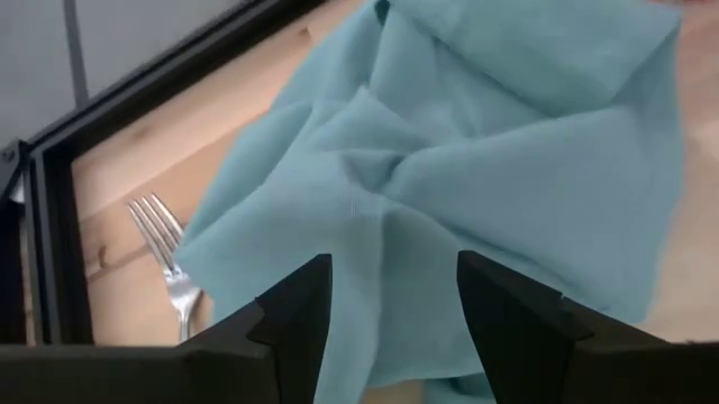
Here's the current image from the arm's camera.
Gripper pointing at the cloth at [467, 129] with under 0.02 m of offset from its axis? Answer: No.
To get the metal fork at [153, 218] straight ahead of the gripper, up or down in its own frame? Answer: down
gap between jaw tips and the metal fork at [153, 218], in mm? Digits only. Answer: 197
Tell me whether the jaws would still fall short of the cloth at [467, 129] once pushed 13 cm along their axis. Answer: No.
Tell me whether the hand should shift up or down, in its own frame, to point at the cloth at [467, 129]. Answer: up
